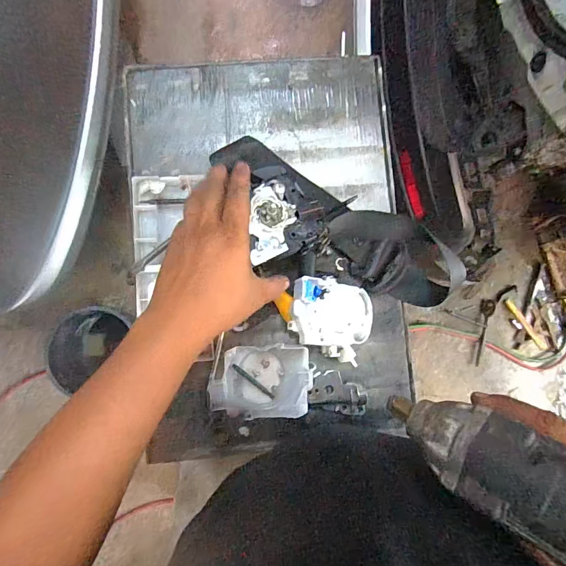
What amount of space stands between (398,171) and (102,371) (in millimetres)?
909

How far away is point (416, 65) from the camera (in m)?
0.932

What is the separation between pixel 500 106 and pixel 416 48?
0.783ft

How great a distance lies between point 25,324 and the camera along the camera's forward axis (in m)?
1.276

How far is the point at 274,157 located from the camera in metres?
0.478

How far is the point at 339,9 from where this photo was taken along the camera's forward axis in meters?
1.534

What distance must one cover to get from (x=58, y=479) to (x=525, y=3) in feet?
3.377

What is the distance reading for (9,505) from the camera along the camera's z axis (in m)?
0.260

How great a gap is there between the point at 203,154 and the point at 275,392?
0.307m

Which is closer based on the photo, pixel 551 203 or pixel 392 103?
pixel 392 103

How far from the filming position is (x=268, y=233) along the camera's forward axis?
0.402m

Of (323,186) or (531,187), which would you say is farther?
(531,187)

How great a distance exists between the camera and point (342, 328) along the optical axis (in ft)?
1.463

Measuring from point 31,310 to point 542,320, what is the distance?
178.9 centimetres

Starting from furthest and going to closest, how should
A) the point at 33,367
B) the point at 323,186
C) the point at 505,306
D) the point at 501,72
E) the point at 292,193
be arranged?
the point at 505,306 > the point at 33,367 > the point at 501,72 > the point at 323,186 > the point at 292,193

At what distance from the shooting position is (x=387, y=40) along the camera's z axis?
3.234 ft

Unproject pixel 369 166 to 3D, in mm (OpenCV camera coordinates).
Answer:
(110, -150, 507)

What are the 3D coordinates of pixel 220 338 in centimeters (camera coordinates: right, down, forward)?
(-7.6, 6.7, 47.2)

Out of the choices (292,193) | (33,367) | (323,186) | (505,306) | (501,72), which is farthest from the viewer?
(505,306)

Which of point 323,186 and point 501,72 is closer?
point 323,186

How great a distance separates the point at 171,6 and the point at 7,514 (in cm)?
178.0

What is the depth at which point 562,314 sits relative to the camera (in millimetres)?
1481

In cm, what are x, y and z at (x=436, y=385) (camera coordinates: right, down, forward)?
(53.3, 35.9, 140.7)
